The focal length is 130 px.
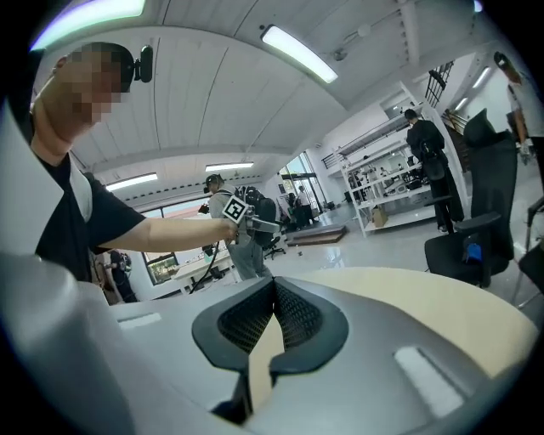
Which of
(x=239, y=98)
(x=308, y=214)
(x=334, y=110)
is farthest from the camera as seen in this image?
(x=308, y=214)

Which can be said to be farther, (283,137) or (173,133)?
(283,137)

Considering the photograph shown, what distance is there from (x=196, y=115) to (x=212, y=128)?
1.384 ft

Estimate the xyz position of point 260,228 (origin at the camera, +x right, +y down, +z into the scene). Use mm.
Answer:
(-36, 45, 381)

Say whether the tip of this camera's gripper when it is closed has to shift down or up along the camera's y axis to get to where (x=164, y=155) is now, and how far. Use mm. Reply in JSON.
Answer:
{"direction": "up", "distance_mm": 1110}

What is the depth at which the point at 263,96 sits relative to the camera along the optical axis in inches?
64.51

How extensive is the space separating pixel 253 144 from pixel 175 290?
456.7 cm

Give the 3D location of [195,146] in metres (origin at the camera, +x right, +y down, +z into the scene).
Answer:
(-1.539, -1.357, 2.185)

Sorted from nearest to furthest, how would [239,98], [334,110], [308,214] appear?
1. [239,98]
2. [334,110]
3. [308,214]

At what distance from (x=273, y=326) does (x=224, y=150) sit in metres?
3.021

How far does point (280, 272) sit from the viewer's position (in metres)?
2.486

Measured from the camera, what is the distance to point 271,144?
3.182 m

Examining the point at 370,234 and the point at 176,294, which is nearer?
the point at 370,234

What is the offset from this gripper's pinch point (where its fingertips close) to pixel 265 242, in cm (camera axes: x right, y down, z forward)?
(-1.7, 4.4, 32.3)

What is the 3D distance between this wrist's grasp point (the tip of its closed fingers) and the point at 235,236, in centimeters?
32.3

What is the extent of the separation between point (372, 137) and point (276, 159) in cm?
287.9

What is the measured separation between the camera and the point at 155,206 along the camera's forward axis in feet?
10.280

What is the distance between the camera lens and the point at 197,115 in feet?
5.015

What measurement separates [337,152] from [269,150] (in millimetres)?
1739

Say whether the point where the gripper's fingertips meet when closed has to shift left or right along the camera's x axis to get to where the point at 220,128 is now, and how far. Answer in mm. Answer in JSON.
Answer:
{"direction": "left", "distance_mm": 958}

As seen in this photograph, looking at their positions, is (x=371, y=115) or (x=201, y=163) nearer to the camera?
(x=201, y=163)

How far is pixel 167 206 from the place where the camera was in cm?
344.4

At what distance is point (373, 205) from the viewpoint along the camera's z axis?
2.016 meters

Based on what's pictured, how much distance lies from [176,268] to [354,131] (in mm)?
10604

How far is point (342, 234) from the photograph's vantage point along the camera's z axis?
307.8 centimetres

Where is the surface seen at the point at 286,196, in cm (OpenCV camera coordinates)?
(58.9, -71.7, 524.3)

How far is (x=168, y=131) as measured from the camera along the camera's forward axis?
1522mm
